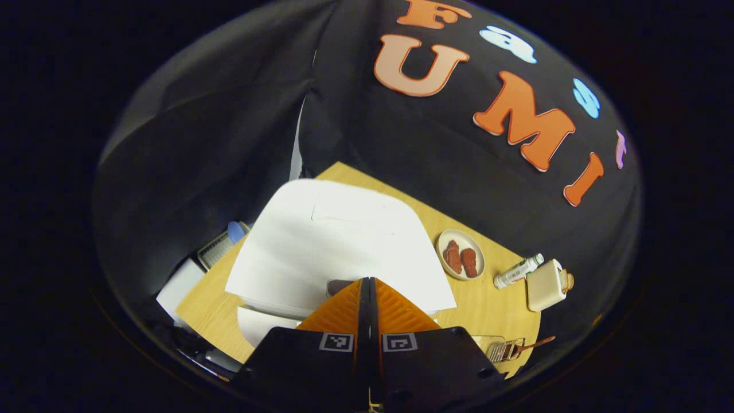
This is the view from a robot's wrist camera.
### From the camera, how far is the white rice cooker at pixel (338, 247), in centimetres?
approximately 20.0cm

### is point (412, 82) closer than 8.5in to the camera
nope

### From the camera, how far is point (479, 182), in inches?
approximately 22.4in

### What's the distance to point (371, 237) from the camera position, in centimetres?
approximately 22.9cm

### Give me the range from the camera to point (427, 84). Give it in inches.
approximately 18.1in

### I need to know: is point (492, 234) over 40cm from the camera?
yep

